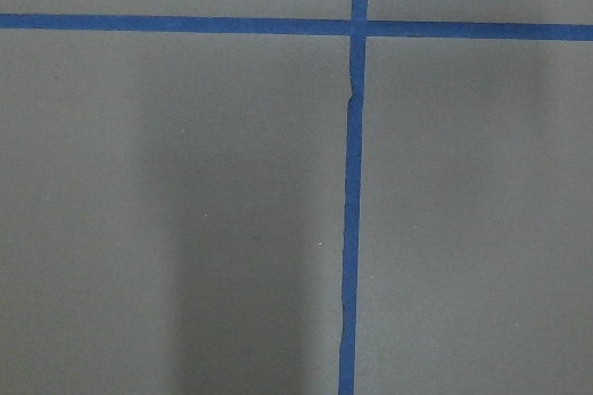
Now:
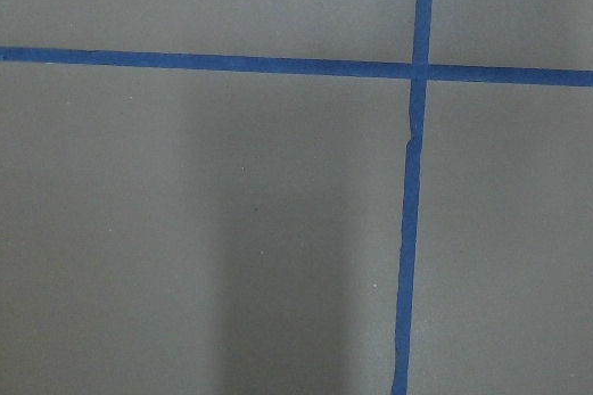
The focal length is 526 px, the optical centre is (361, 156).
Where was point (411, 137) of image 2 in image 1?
[352, 93]
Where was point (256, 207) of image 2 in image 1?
[198, 170]
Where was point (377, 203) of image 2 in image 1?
[320, 161]
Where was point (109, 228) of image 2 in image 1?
[47, 196]
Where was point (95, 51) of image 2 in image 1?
[26, 15]
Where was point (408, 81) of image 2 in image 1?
[347, 38]
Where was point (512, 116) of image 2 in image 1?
[451, 70]
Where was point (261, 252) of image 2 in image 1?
[204, 215]
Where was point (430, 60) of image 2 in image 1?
[369, 16]
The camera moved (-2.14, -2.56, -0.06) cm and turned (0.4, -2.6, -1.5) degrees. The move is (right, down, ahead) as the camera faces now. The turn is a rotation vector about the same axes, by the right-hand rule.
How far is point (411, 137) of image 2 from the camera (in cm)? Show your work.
Match in image 1: (352, 93)
Lens distortion: small
Corrected for the turn = (352, 93) rotated by (-0.4, 2.6, 1.5) degrees = (377, 97)
Shift in y = 97 - 137 = -40 px
Pixels from centre = 97 - 156 = -59 px
Depth = (focal length * move down - pixels from centre * move ahead) / shift = (526 * (-2.56) - (-59) * (-0.06)) / (-40) = (-1346.56 - 3.54) / (-40) = -1350.1 / (-40) = 33.8 cm
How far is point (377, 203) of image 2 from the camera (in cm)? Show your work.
Match in image 1: (320, 161)
Lens distortion: small
Corrected for the turn = (320, 161) rotated by (-0.4, 2.6, 1.5) degrees = (344, 164)
Shift in y = 164 - 203 = -39 px
Pixels from centre = 164 - 156 = 8 px
Depth = (focal length * move down - pixels from centre * move ahead) / shift = (526 * (-2.56) - 8 * (-0.06)) / (-39) = (-1346.56 - (-0.48)) / (-39) = -1346.08 / (-39) = 34.5 cm
